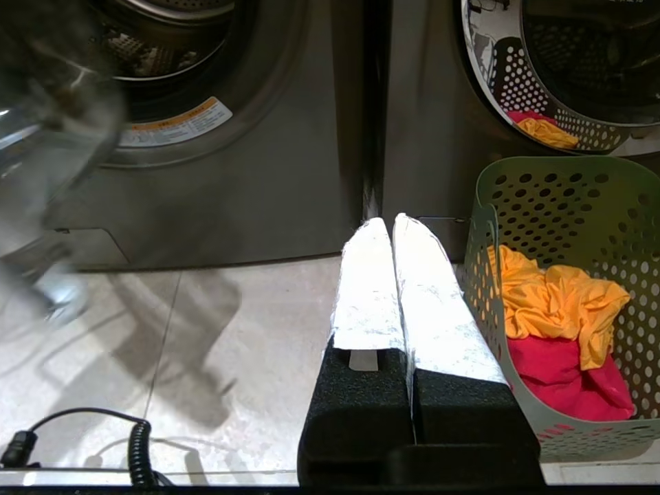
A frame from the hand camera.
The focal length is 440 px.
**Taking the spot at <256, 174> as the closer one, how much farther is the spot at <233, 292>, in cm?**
16.2 cm

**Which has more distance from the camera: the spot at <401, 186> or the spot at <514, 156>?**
the spot at <401, 186>

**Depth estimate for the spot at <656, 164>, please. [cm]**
67.6 cm

